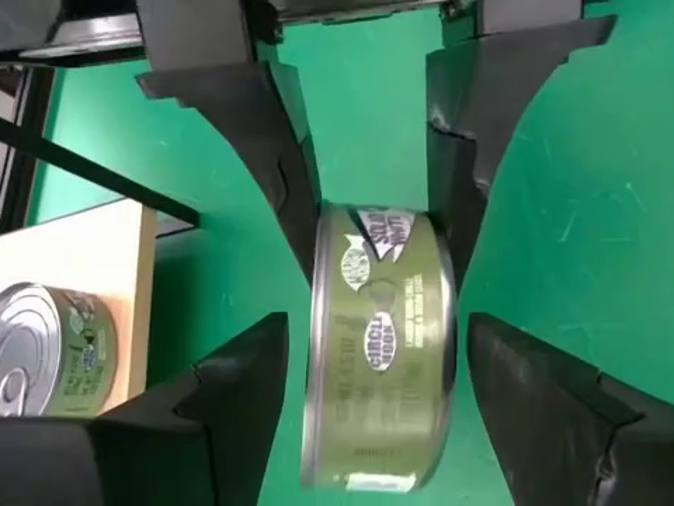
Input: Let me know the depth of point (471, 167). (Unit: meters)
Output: 0.107
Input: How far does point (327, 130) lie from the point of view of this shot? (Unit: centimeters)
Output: 27.3
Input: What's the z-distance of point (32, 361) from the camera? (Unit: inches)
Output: 8.8
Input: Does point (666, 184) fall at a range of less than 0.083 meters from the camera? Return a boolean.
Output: False
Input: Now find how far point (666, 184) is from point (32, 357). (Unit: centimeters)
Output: 30.3
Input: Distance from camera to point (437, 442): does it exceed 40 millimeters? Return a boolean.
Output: True
